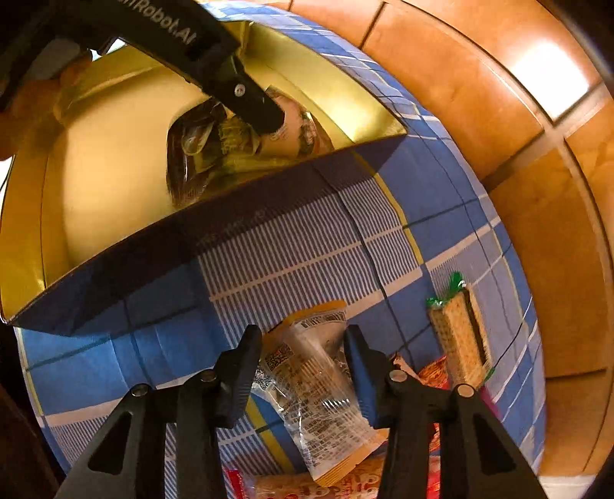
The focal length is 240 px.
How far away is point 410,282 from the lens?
0.165 metres

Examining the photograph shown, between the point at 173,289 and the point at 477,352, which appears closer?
the point at 173,289

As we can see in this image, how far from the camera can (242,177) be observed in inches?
5.50

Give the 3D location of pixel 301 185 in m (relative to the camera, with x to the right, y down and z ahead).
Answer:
(0.000, -0.044, 0.123)

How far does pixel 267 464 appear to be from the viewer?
4.04 inches

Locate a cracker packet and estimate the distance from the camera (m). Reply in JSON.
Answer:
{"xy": [457, 338], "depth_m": 0.149}

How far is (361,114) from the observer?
0.529ft

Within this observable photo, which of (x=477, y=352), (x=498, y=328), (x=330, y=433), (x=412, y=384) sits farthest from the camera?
(x=498, y=328)

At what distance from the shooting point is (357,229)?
163 millimetres

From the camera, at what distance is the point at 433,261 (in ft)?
0.586

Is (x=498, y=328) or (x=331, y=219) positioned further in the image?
(x=498, y=328)

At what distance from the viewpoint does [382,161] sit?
0.161 metres

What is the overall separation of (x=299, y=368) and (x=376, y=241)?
108mm

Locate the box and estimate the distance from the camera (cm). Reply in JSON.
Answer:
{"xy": [192, 238], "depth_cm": 10.4}

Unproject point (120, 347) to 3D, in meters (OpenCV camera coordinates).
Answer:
(-0.100, 0.044, 0.097)

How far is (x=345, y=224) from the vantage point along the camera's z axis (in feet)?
0.528

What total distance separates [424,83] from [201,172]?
1.351 ft

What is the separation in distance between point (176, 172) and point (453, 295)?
0.216 meters

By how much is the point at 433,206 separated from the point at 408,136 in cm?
9.5
